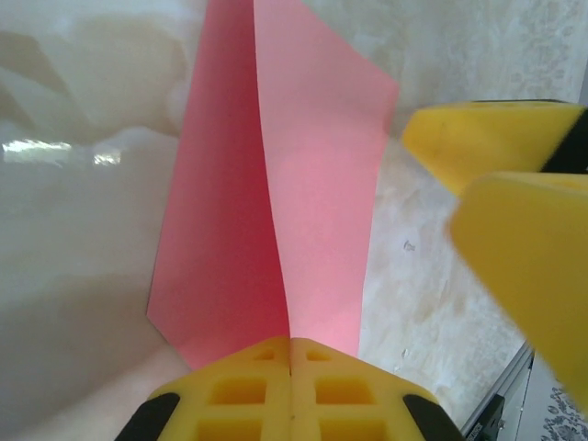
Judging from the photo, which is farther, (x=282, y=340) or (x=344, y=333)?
(x=344, y=333)

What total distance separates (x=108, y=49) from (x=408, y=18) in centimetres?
12.9

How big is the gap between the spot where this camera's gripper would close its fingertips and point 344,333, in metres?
0.08

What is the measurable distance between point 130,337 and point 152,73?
0.07 metres

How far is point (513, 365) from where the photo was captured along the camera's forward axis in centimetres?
49.9

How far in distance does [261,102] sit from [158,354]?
0.255ft

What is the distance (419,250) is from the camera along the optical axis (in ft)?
0.68

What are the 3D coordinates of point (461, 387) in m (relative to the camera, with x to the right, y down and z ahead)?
(0.159, 0.150, 0.328)

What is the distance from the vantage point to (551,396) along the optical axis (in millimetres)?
601

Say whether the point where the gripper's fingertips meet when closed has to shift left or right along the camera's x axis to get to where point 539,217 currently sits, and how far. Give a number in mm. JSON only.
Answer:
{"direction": "right", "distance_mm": 33}

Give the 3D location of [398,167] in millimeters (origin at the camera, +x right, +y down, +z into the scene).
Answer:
(52, -27, 171)

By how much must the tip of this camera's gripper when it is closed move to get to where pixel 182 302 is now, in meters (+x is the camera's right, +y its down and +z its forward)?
(-0.030, -0.012, 0.007)

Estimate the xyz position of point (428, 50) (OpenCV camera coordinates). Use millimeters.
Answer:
(67, -82, 171)

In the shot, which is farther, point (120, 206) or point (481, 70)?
point (481, 70)

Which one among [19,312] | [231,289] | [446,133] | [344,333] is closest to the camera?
[19,312]

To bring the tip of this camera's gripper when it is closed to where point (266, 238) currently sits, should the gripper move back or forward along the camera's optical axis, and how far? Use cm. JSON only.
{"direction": "forward", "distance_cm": 2.5}

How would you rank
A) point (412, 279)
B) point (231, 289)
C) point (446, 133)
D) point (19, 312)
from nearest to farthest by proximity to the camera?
point (19, 312), point (231, 289), point (446, 133), point (412, 279)

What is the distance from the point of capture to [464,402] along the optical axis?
34.7 cm

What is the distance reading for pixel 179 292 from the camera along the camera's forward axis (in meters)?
0.10

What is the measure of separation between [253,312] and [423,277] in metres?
0.13

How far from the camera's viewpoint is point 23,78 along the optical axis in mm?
68

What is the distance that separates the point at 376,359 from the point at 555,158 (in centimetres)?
12.7

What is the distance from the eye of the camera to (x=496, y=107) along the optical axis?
0.13m

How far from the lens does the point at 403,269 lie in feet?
0.64

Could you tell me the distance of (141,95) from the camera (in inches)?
3.28

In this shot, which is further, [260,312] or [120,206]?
[260,312]

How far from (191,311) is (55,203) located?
4.6 cm
